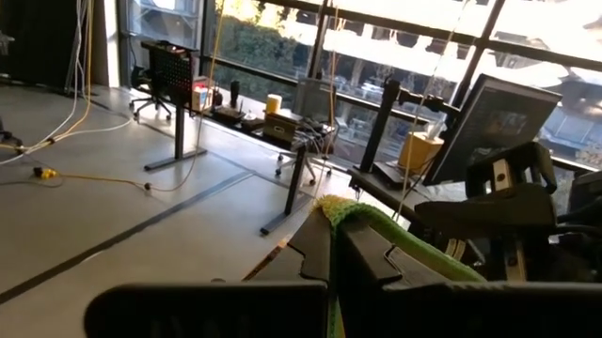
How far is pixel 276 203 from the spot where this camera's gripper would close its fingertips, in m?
2.796

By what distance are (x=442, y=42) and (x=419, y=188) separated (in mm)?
2323

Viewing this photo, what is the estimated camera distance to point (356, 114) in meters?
3.578

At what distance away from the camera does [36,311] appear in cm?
148.1

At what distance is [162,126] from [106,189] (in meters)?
1.560

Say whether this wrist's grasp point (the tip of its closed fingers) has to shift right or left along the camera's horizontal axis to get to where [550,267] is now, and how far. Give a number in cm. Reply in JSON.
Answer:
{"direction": "right", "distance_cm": 14.4}

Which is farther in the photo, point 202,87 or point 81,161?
point 81,161

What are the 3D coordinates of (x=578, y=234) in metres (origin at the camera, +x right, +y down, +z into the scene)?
(0.208, 0.047, 0.228)

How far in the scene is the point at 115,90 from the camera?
15.547 feet

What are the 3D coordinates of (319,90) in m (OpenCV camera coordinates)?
(0.169, -0.885, 3.310)

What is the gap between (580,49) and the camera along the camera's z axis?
8.075 feet

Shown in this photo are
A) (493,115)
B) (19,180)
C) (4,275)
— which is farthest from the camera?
(19,180)

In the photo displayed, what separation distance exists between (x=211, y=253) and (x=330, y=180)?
1713mm

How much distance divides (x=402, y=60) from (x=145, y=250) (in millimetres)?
2913

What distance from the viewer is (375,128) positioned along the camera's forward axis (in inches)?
49.09

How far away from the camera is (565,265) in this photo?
0.612ft

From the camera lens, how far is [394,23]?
10.090ft

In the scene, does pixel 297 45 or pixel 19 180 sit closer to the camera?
pixel 19 180

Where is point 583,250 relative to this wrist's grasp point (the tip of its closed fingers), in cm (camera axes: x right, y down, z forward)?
(19.4, 3.8, 11.1)

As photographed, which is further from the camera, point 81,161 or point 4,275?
point 81,161

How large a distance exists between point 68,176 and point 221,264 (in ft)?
5.280

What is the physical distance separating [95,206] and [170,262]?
0.850 metres

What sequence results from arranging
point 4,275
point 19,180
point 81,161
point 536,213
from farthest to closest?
1. point 81,161
2. point 19,180
3. point 4,275
4. point 536,213

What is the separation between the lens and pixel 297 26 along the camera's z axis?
11.638 feet

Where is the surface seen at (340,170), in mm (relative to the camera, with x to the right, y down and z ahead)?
(459, -18, 3774)

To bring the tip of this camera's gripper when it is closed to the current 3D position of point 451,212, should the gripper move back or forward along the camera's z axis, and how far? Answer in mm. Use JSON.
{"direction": "forward", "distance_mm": 73}

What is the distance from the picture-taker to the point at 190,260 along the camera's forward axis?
2.005 metres
